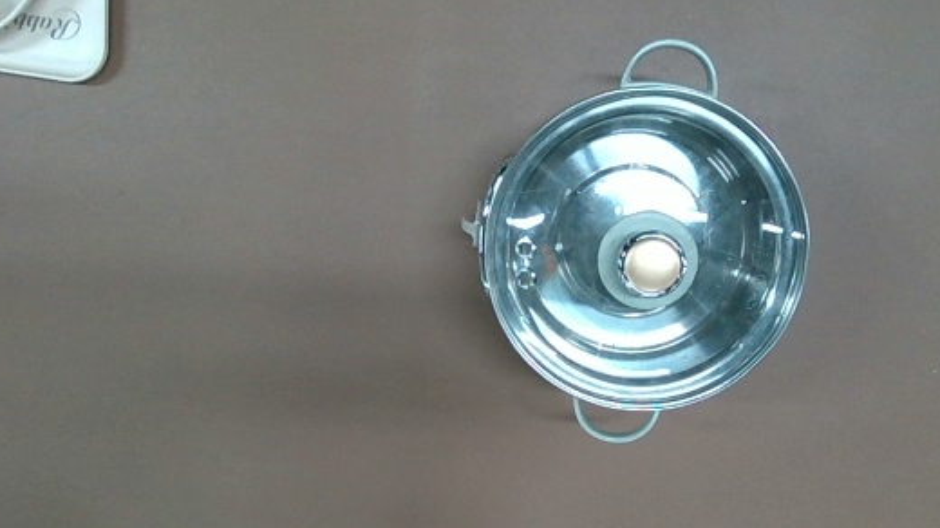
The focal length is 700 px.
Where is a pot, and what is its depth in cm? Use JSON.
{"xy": [640, 234], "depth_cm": 48.0}
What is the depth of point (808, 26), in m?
0.610
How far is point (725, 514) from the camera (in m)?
0.702
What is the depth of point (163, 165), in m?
0.642
